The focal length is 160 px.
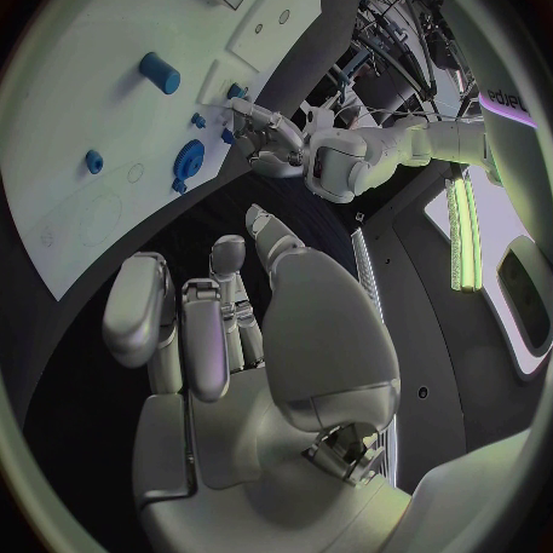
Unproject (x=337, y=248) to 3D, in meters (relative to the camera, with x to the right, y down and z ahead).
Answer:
(0.815, -0.298, 2.095)

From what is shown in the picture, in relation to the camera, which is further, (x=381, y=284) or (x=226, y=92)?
(x=381, y=284)

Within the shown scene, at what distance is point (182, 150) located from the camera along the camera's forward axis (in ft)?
0.63

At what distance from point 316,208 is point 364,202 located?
972mm

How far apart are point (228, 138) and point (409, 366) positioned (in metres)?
1.70

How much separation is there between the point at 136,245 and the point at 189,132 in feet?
0.65

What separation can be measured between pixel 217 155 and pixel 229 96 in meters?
0.14

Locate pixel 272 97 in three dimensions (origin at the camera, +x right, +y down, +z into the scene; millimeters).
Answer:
(-6, -356, 310)

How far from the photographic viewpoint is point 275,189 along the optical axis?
5.094ft

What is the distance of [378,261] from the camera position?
6.336 ft

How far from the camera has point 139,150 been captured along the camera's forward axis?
12.2 centimetres

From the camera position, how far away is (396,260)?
168.6 centimetres

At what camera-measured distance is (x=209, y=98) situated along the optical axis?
15.5 centimetres

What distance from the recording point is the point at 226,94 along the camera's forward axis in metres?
0.18

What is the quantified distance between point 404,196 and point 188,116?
2.91 metres

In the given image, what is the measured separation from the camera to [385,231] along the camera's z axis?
204.8cm

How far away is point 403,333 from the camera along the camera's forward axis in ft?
4.10

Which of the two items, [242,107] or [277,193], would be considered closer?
[242,107]

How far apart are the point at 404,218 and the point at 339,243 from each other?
1.01 metres

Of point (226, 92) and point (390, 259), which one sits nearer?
point (226, 92)

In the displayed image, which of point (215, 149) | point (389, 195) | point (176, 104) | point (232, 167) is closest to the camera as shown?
point (176, 104)

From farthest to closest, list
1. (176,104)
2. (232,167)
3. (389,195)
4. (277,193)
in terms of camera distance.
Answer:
(389,195), (277,193), (232,167), (176,104)

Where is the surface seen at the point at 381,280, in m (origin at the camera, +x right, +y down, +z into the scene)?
(1.287, 0.040, 1.756)
